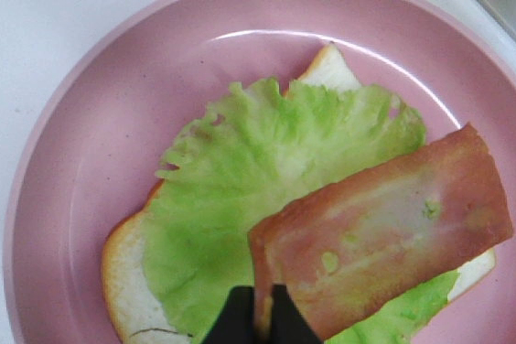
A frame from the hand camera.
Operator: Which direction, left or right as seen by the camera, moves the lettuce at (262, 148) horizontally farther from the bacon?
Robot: left
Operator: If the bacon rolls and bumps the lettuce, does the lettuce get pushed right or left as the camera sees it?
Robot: left
